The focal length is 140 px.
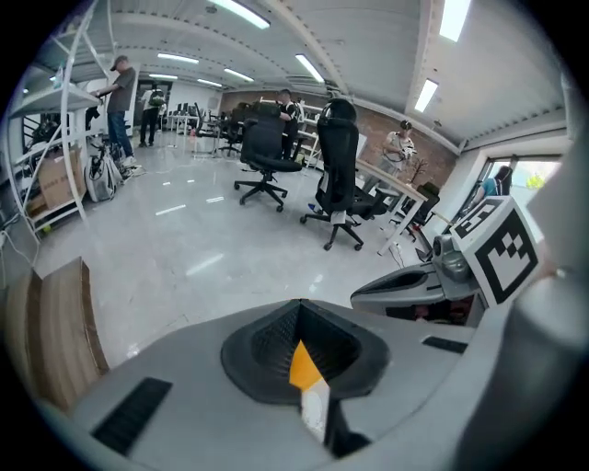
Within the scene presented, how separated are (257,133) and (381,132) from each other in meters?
3.857

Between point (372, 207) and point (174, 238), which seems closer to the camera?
point (174, 238)

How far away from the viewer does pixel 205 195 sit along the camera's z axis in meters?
1.207

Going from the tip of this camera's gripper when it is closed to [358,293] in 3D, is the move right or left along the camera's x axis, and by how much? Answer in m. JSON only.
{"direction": "right", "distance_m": 0.067}

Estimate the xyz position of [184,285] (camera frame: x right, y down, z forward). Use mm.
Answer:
(-556, 260, 554)

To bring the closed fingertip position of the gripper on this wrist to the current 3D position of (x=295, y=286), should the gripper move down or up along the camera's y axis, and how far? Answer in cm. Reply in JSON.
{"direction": "down", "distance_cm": 26.2}

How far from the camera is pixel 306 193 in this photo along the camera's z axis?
83.40 inches

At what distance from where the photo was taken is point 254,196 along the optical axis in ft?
4.911

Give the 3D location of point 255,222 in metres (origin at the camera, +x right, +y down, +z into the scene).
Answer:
(-0.349, -0.094, 1.140)

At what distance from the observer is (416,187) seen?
315.5 cm

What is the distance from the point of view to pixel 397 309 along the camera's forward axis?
0.354 feet

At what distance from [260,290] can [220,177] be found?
1.633 meters

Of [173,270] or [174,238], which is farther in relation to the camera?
[174,238]

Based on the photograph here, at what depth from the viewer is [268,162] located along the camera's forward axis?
1.072m

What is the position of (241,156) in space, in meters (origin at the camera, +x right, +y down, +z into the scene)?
(-0.517, -0.718, 1.156)

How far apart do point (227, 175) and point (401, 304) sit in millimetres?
2155

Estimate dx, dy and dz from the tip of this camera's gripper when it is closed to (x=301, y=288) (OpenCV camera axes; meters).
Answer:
(0.019, 0.274, 0.680)

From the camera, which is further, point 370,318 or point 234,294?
point 234,294

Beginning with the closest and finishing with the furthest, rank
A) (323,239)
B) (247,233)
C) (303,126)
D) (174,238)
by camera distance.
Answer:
(174,238) → (247,233) → (323,239) → (303,126)

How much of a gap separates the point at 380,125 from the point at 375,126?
0.454ft

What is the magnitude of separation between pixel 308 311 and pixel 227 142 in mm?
3570

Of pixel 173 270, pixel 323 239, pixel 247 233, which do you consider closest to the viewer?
pixel 173 270

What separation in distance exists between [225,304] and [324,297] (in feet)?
1.794

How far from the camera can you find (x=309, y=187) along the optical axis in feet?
8.079

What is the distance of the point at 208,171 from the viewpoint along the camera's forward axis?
1672mm

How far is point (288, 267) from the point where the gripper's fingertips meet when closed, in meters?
0.796

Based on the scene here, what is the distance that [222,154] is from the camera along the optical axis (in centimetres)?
260.0
